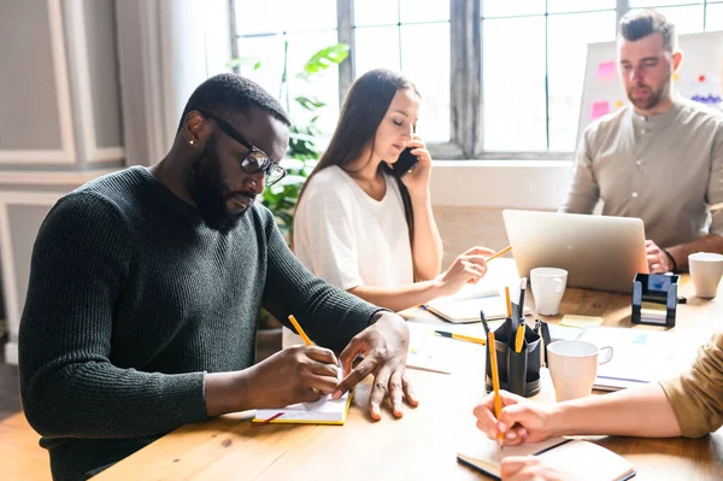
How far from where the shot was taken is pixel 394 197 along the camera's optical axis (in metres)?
2.23

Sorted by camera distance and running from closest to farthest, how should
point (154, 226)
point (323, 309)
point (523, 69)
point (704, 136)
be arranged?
point (154, 226) → point (323, 309) → point (704, 136) → point (523, 69)

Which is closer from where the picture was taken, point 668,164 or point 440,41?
point 668,164

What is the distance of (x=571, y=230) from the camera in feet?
5.89

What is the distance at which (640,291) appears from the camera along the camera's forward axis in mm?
1582

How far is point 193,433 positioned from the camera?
3.43 ft

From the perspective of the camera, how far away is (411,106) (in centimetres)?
213

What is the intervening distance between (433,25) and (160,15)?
1368 millimetres

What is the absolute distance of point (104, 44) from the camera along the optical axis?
341 centimetres

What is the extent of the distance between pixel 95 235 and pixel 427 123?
2.69 m

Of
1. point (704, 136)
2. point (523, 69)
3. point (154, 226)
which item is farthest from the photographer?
point (523, 69)

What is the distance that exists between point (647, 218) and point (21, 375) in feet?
7.33

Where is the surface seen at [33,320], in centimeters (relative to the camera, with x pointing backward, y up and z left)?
(-109, -13, 52)

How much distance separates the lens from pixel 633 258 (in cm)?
177

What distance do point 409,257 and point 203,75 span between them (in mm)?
1943

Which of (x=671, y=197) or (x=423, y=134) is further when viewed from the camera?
(x=423, y=134)

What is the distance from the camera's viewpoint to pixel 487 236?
3.39 m

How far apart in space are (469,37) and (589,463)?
290 cm

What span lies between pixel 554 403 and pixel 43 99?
10.1ft

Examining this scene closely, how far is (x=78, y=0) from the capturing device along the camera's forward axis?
10.6 feet

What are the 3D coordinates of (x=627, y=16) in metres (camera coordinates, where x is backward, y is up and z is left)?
(-2.52, 0.82, -0.98)

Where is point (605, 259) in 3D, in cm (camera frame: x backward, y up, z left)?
(-182, -5, -65)

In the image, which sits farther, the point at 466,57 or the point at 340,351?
the point at 466,57
